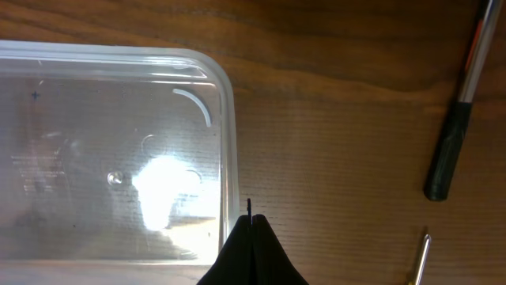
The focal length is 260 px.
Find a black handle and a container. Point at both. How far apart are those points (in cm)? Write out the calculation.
Black handle: pixel (445, 158), depth: about 20.4 cm
Container: pixel (120, 197), depth: about 21.3 cm
Gap across the image: about 26.8 cm
Depth gap = 21.3 - 20.4 = 0.9 cm
Straight-line distance = sqrt(gap across the image^2 + depth gap^2) = sqrt(26.8^2 + 0.9^2) = 26.8 cm
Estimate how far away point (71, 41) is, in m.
0.186
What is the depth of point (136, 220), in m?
0.218
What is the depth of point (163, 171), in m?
0.209
